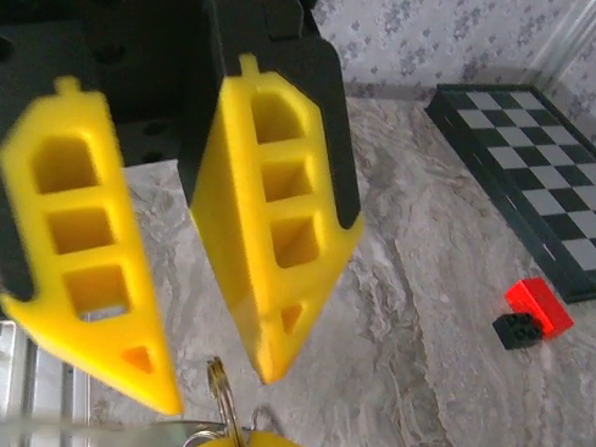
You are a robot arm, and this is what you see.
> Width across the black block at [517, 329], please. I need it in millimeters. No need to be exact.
Roughly 41 mm
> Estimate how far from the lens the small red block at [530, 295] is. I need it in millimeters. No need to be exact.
Roughly 485 mm
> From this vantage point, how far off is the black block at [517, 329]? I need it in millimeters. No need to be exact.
Roughly 472 mm
